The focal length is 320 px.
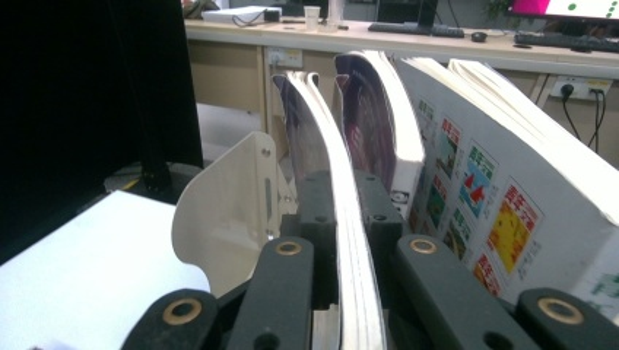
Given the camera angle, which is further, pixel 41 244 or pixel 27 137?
pixel 27 137

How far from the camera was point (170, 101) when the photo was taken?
1.364 metres

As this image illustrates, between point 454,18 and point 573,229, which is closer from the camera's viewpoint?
point 573,229

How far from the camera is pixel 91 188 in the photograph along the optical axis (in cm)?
136.2

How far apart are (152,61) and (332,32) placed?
777 mm

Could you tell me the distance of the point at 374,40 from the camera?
4.381 feet

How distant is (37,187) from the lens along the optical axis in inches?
45.11

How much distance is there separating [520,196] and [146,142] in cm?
155.6

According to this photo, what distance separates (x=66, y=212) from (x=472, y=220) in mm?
1556

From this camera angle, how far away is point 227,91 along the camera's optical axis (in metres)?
1.667

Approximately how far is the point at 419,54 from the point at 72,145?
1.436m

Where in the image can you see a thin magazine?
(335, 178)

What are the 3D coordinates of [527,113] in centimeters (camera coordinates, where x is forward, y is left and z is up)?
(13.7, -9.5, 2.7)

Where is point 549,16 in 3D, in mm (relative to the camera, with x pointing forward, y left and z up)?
(1391, -1061, 703)

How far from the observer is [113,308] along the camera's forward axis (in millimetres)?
340

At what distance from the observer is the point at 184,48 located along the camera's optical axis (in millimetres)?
1237

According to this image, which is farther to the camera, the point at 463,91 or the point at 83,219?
the point at 83,219

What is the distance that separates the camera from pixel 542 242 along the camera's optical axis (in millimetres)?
100
